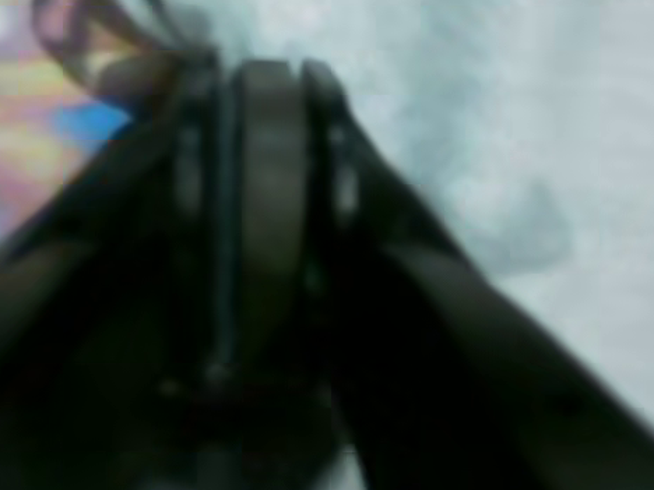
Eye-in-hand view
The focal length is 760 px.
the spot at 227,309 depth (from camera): 0.101 m.
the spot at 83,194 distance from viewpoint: 0.088 m.
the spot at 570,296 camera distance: 0.168 m.
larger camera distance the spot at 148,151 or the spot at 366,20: The spot at 366,20.
